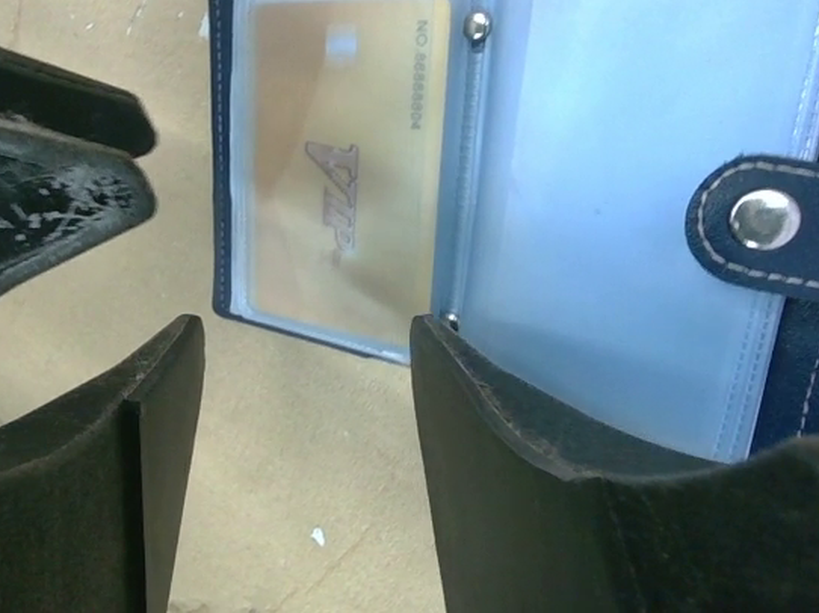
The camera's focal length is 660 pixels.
Can you tell me which way the gripper should slide sideways to avoid the thin credit card? Answer: Left
In the picture, would the card holder at 485,107 be moved right or left to get to the thin credit card? Answer: Left
